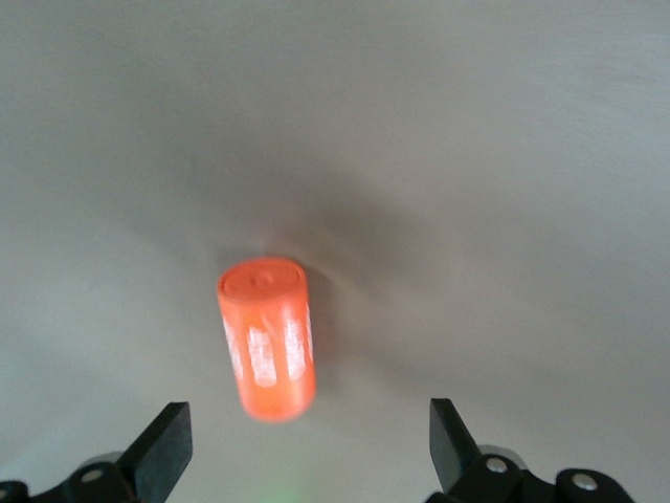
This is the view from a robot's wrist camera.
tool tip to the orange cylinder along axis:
1.7 inches
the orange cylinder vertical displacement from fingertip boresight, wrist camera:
0.7 inches up
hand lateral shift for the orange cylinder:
1.0 inches left
